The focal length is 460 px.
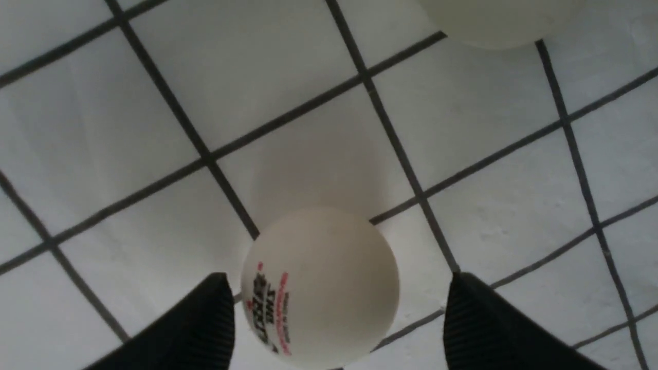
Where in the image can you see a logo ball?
(322, 280)

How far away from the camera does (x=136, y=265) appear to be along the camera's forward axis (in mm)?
131

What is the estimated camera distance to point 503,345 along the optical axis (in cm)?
8.5

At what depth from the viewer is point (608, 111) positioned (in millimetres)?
137

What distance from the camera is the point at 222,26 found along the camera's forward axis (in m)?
0.117

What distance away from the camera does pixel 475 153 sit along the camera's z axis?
0.444ft

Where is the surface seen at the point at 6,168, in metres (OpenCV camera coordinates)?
(-0.083, -0.006, 0.119)

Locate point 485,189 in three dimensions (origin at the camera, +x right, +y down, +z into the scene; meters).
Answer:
(0.046, 0.000, 0.138)

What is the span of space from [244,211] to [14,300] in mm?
68

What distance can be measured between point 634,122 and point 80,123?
0.508ft

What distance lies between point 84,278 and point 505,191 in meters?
0.124

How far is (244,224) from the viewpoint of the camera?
132mm

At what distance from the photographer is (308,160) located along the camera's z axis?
128mm

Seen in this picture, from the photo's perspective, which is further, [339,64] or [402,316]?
[402,316]

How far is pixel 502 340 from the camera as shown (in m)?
0.085

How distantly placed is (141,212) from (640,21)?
149mm

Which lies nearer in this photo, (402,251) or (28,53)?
(28,53)
